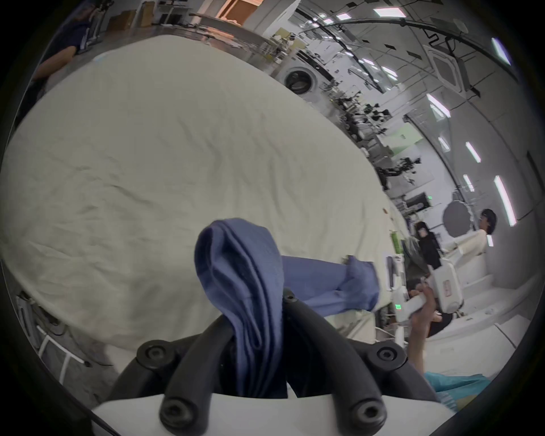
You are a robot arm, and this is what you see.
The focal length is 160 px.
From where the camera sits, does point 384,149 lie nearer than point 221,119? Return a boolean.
false
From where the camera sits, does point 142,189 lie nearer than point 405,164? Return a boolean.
true
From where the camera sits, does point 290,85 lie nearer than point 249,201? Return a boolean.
false
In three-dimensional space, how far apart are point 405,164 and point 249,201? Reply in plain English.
distance from point 405,164 to point 249,201 is roughly 5049 mm
